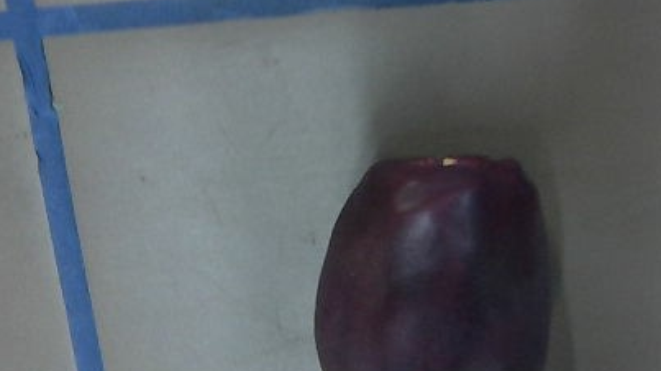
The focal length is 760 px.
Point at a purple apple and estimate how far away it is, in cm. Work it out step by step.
Position in the image: (435, 279)
Opposite edges: (319, 294), (548, 294)
Size in the image = 548 - 319 = 229 px
Real size ~ 7.2 cm
Depth = focal length * real size / size in the image = 760 * 7.2 / 229 = 23.9 cm
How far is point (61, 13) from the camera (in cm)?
25.8
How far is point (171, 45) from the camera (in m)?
0.261
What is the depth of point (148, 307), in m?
0.281
